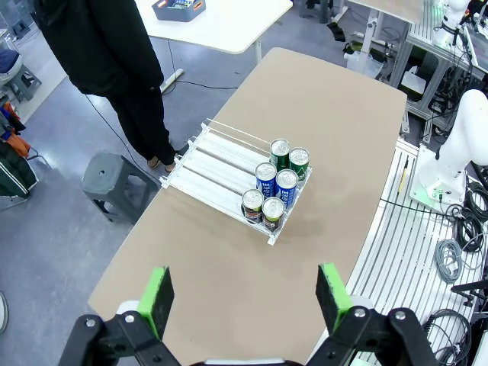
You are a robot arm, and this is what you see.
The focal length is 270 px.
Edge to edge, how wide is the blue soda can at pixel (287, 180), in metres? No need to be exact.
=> Around 0.04m.
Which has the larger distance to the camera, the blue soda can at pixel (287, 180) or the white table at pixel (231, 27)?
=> The white table.
